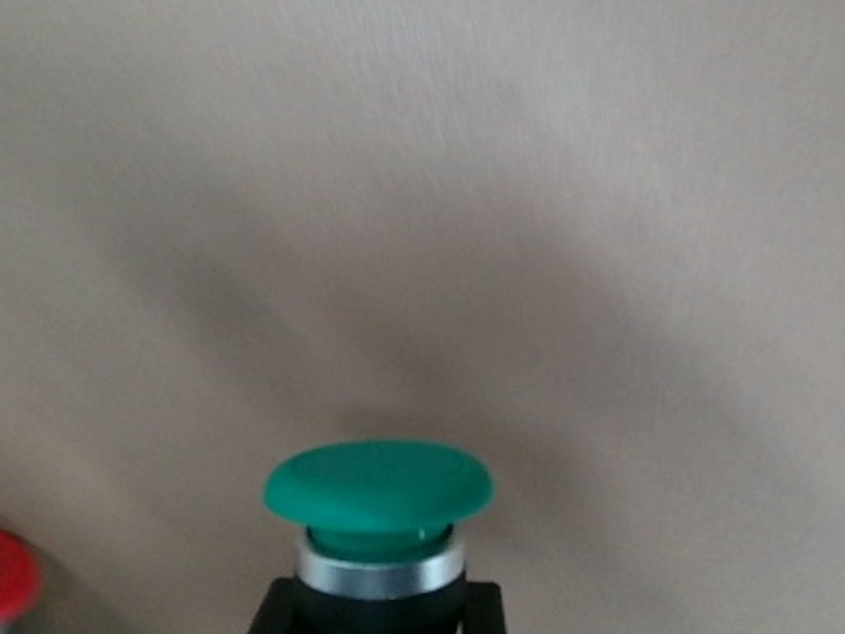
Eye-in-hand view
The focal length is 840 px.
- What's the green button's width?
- I'd put it at 3.8 centimetres.
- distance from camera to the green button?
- The green button sits about 14.0 centimetres away.
